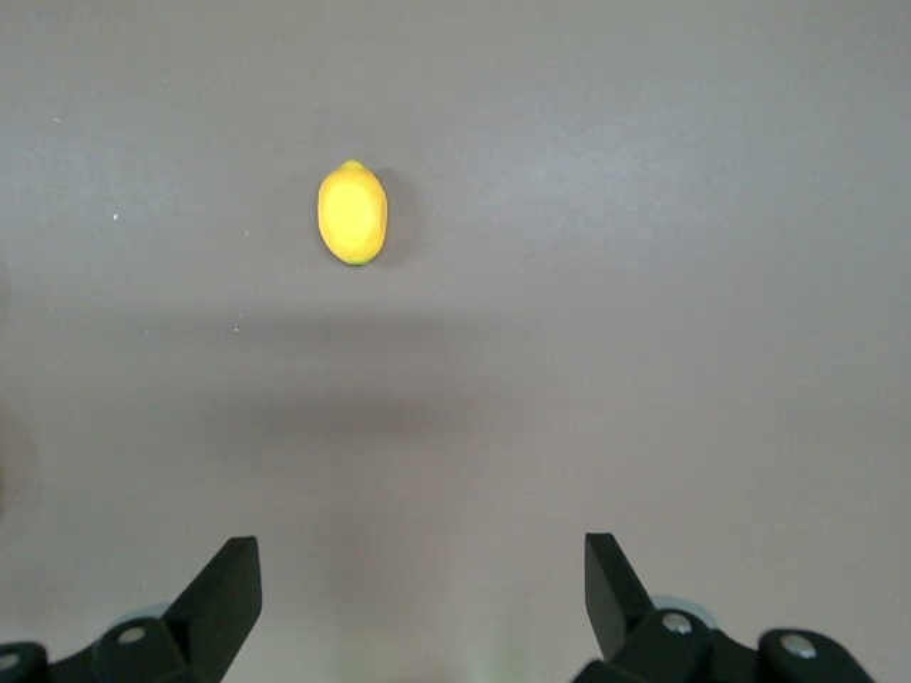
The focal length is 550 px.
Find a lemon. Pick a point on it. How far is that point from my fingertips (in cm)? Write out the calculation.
Where the fingertips would meet: at (422, 544), depth ≈ 16.4 cm
Lemon: at (352, 195), depth ≈ 47.0 cm
Forward = object depth − fingertip depth = 47.0 − 16.4 = 30.6 cm
Right of the fingertips ≈ -8.0 cm
Down from the fingertips ≈ -18.6 cm
Total distance = √(forward² + right² + down²) = √(30.6² + (-8.0)² + (-18.6)²) = 36.7 cm
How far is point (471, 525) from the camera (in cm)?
58.4
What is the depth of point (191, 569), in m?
0.608
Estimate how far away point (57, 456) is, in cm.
58.9
